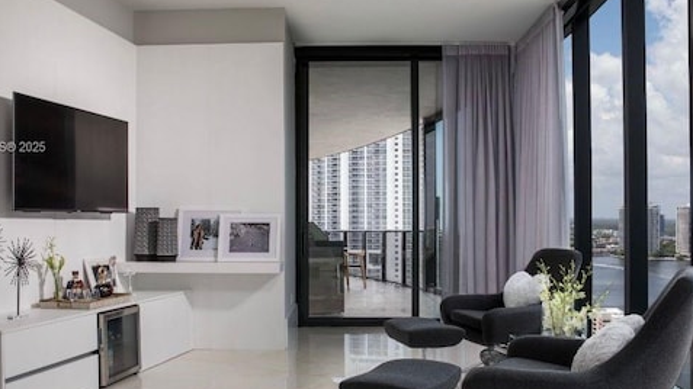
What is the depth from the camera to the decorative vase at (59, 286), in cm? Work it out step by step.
Edge pixels: (58, 272), (58, 300)
Actual size across the line of sight ≈ 18.8 cm
Apparent size = 300 - 272 = 28 px
Focal length ≈ 690 px
Distance = focal length × actual size / apparent size = 690 × 18.8 / 28 = 463.3 cm
